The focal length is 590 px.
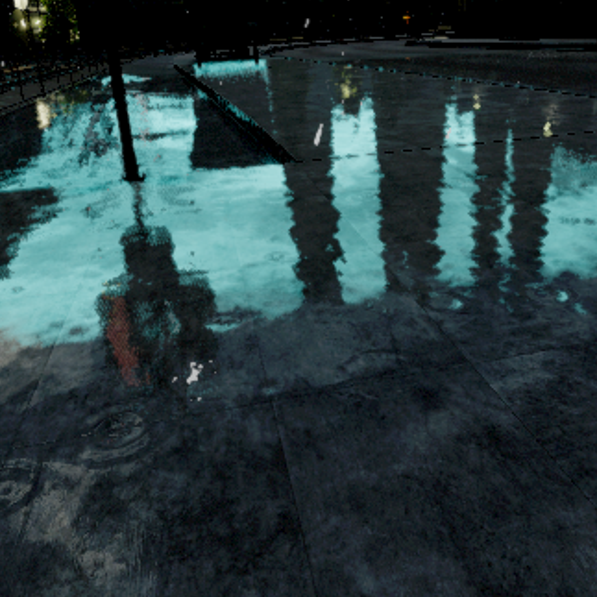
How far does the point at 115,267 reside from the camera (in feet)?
11.0

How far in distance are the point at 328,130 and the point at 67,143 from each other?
4179 mm

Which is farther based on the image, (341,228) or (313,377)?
(341,228)

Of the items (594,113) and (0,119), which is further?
(0,119)

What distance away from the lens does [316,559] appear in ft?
4.93

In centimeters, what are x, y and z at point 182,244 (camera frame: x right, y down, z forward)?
(-70, -34, 362)

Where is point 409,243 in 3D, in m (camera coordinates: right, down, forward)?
(0.64, -0.33, 3.35)

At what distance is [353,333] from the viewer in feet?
8.07

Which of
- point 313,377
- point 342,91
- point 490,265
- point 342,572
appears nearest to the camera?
point 342,572

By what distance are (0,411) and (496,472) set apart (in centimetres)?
165

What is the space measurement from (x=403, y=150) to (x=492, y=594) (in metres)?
4.83

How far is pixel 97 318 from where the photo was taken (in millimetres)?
2781

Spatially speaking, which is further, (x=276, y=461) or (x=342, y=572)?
(x=276, y=461)

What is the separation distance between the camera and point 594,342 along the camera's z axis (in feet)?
7.34

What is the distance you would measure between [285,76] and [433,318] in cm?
1467

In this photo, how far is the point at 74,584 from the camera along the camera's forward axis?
151cm

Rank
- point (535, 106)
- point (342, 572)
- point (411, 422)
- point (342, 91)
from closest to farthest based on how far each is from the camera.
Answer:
point (342, 572) < point (411, 422) < point (535, 106) < point (342, 91)

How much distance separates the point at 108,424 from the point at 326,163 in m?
3.84

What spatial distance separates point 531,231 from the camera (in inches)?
133

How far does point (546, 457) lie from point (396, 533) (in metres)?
0.51

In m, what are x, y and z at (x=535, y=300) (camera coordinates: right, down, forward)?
(1.06, 0.00, 2.59)

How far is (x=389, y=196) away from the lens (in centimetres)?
424

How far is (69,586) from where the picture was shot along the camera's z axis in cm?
151
